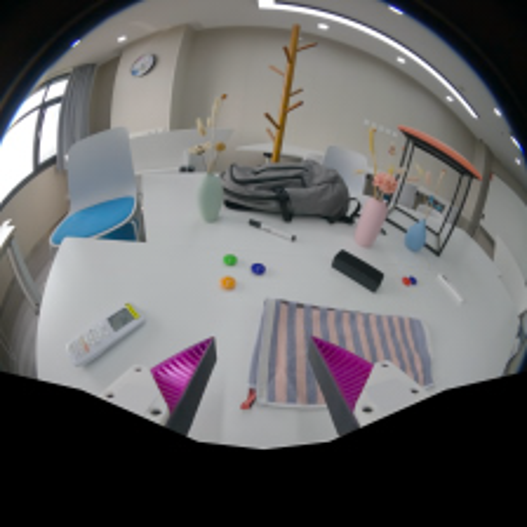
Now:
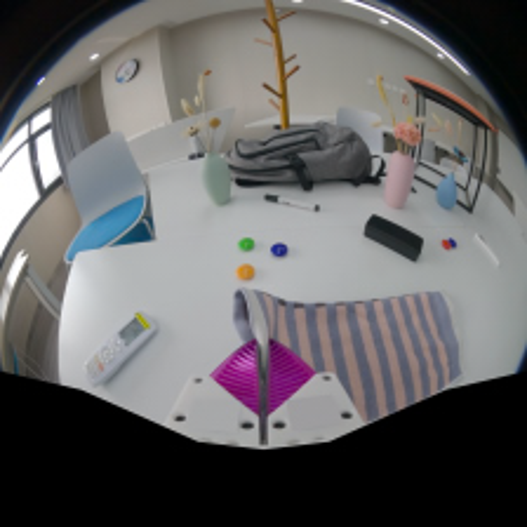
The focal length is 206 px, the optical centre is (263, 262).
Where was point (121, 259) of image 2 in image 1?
[111, 253]
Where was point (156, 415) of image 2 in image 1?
[138, 397]
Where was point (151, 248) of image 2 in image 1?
[142, 248]
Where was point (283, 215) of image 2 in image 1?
[263, 240]
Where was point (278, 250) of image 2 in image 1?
[257, 269]
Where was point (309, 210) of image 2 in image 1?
[286, 239]
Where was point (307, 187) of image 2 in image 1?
[287, 218]
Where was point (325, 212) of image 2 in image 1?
[300, 243]
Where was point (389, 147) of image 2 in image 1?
[369, 189]
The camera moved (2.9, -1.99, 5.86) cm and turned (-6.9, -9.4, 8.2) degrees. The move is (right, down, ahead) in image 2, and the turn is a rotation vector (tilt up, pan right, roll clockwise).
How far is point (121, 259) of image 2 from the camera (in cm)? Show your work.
Match in image 1: (111, 253)
Lens distortion: too large to triangulate
Estimated depth ≈ 40.9 cm
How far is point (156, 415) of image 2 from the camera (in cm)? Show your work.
Match in image 1: (138, 397)
Lens distortion: too large to triangulate
Estimated depth ≈ 18.2 cm
